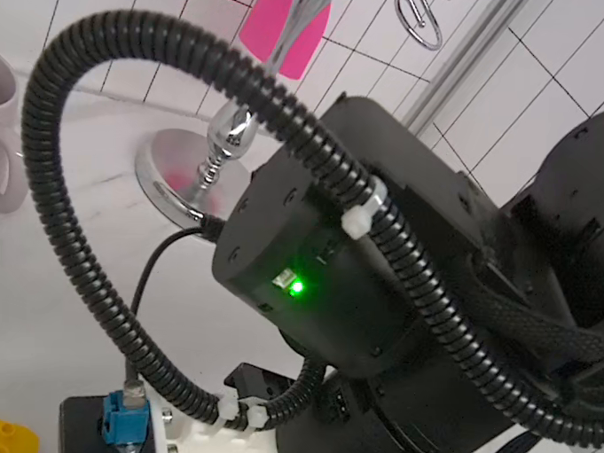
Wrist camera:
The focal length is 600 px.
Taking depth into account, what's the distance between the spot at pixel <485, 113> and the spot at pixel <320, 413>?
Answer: about 0.809 m
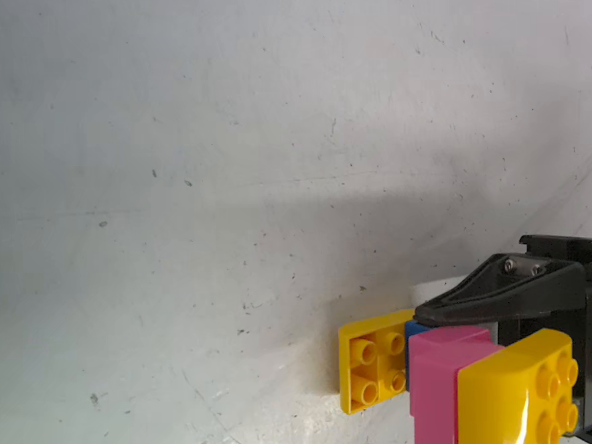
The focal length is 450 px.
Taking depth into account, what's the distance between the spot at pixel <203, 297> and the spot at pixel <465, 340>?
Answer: about 0.098 m
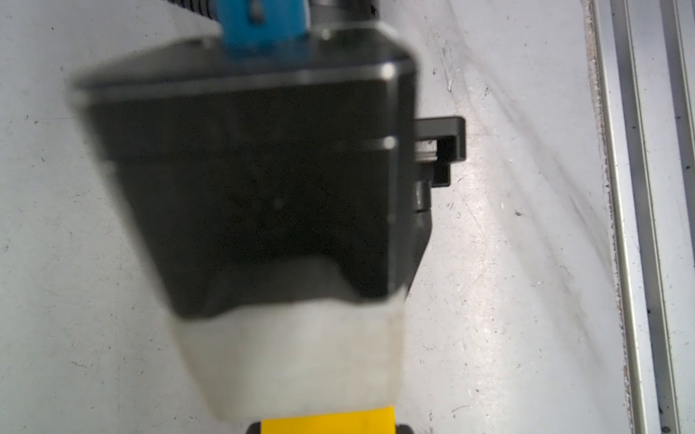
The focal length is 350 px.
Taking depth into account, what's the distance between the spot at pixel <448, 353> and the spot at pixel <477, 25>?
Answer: about 0.172 m
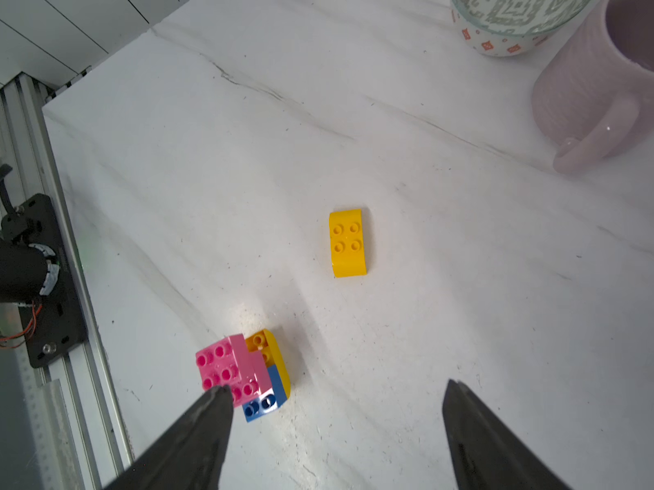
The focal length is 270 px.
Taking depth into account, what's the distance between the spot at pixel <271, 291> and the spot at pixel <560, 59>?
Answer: about 0.317 m
